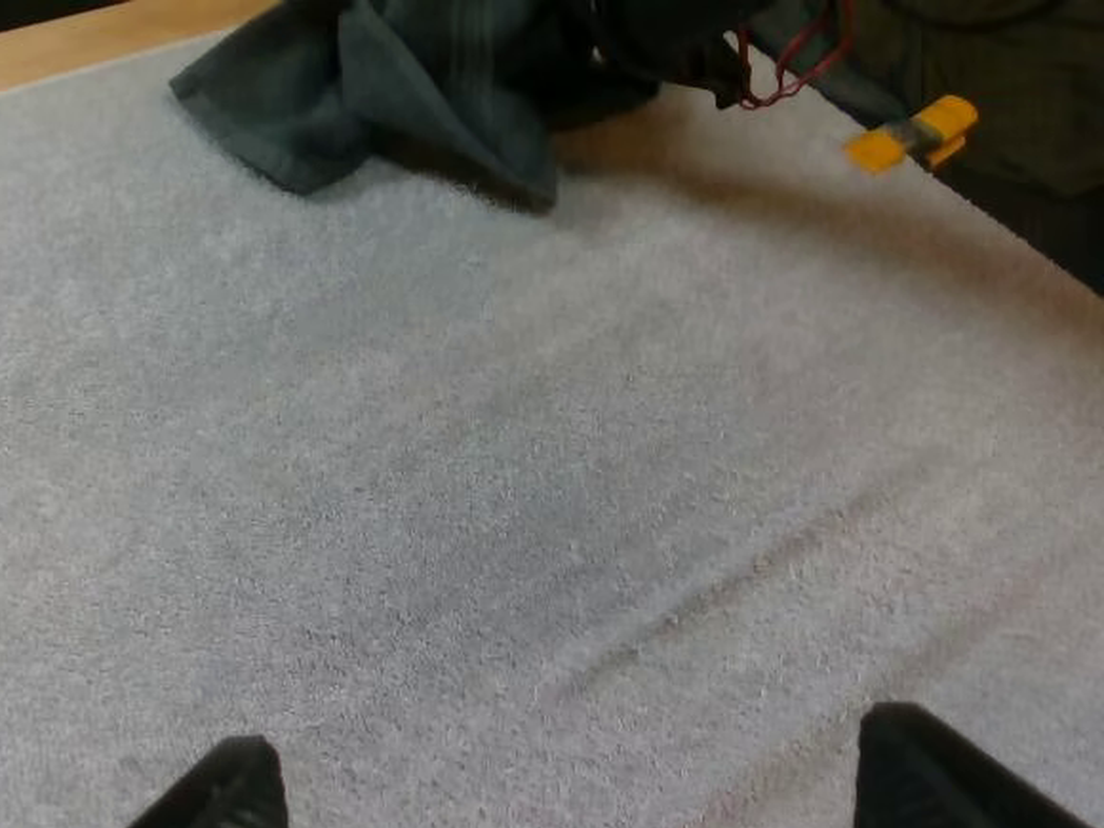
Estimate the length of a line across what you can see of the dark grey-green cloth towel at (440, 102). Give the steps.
Physical span ≈ 25.4 cm
Edges: (183, 102), (638, 102)
Span in the image = 638 - 183 = 455 px
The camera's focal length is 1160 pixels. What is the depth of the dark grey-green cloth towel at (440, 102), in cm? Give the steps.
Depth = focal length * physical span / span in the image = 1160 * 25.4 / 455 = 64.8 cm
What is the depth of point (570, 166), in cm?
63.6
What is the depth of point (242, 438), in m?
0.480
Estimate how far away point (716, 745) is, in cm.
42.0
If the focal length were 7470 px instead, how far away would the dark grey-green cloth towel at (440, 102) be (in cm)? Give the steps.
Depth = focal length * physical span / span in the image = 7470 * 25.4 / 455 = 417.0 cm
